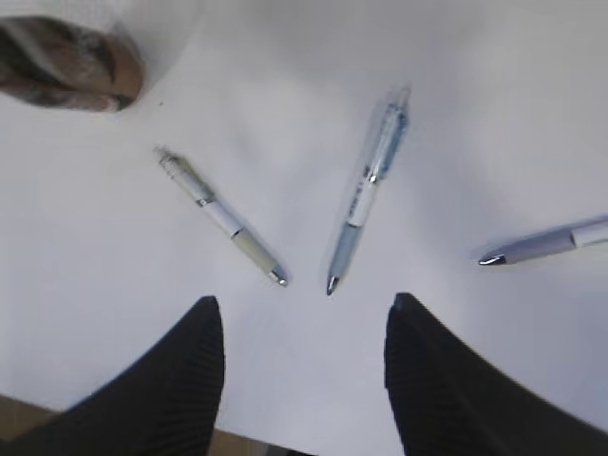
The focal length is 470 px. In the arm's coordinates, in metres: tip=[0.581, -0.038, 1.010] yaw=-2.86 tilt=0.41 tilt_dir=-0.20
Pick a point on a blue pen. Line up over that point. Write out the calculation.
Blue pen: pixel (366, 190)
Spot straight below the gripper: (409, 177)
Error right in the picture ~ -0.028 m
Error up in the picture ~ -0.010 m
Picture right, in the arm's axes = (cos(yaw), sin(yaw)) = (cos(-2.86), sin(-2.86)) = (-0.961, -0.278)
Picture up, in the arm's axes = (-sin(yaw), cos(yaw)) = (0.278, -0.961)
Move = error right * picture right + error up * picture up = -0.028 * (-0.961, -0.278) + (-0.010) * (0.278, -0.961) = (0.024, 0.017) m
Goal = tip + move = (0.581, -0.038) + (0.024, 0.017) = (0.605, -0.021) m
Distance to move = sqrt(0.024**2 + 0.017**2) = 0.029 m
Lined up before moving (within 0.02 m)? 0.029 >= 0.02, so no
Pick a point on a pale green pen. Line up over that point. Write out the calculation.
Pale green pen: pixel (219, 216)
Spot straight below the gripper: (409, 177)
Error right in the picture ~ -0.139 m
Error up in the picture ~ -0.036 m
Picture right, in the arm's axes = (cos(yaw), sin(yaw)) = (cos(-2.86), sin(-2.86)) = (-0.961, -0.278)
Picture up, in the arm's axes = (-sin(yaw), cos(yaw)) = (0.278, -0.961)
Move = error right * picture right + error up * picture up = -0.139 * (-0.961, -0.278) + (-0.036) * (0.278, -0.961) = (0.124, 0.073) m
Goal = tip + move = (0.581, -0.038) + (0.124, 0.073) = (0.705, 0.035) m
Distance to move = sqrt(0.124**2 + 0.073**2) = 0.144 m
Lined up before moving (within 0.02 m)? 0.144 >= 0.02, so no
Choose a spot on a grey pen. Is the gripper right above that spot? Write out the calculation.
Grey pen: pixel (546, 243)
Spot straight below the gripper: (409, 177)
Error right in the picture ~ 0.086 m
Error up in the picture ~ -0.035 m
Picture right, in the arm's axes = (cos(yaw), sin(yaw)) = (cos(-2.86), sin(-2.86)) = (-0.961, -0.278)
Picture up, in the arm's axes = (-sin(yaw), cos(yaw)) = (0.278, -0.961)
Move = error right * picture right + error up * picture up = 0.086 * (-0.961, -0.278) + (-0.035) * (0.278, -0.961) = (-0.092, 0.010) m
Goal = tip + move = (0.581, -0.038) + (-0.092, 0.010) = (0.489, -0.028) m
Distance to move = sqrt((-0.092)**2 + 0.010**2) = 0.093 m
Lined up (within 0.02 m)? 0.093 >= 0.02, so no
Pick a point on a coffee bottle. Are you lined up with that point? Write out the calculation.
Coffee bottle: pixel (66, 66)
Spot straight below the gripper: (409, 177)
Error right in the picture ~ -0.210 m
Error up in the picture ~ 0.071 m
Picture right, in the arm's axes = (cos(yaw), sin(yaw)) = (cos(-2.86), sin(-2.86)) = (-0.961, -0.278)
Picture up, in the arm's axes = (-sin(yaw), cos(yaw)) = (0.278, -0.961)
Move = error right * picture right + error up * picture up = -0.210 * (-0.961, -0.278) + 0.071 * (0.278, -0.961) = (0.222, -0.010) m
Goal = tip + move = (0.581, -0.038) + (0.222, -0.010) = (0.803, -0.048) m
Distance to move = sqrt(0.222**2 + (-0.010)**2) = 0.222 m
Lined up (within 0.02 m)? 0.222 >= 0.02, so no
